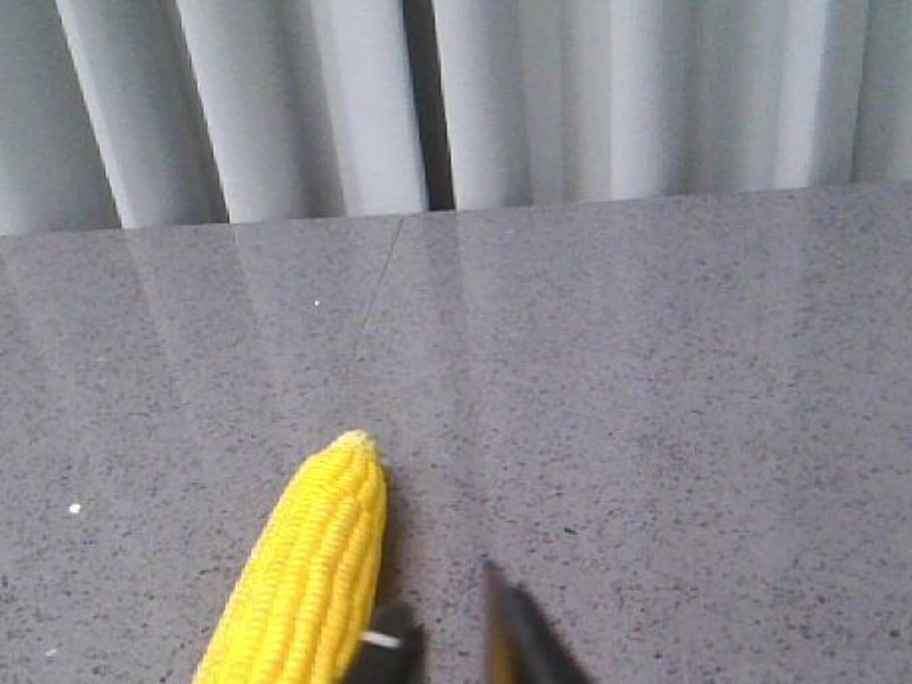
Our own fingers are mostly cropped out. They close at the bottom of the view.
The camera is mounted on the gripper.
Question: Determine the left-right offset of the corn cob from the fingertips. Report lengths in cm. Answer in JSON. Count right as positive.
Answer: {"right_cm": -5.3}

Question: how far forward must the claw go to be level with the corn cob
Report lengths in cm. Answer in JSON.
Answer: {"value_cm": 18.1}

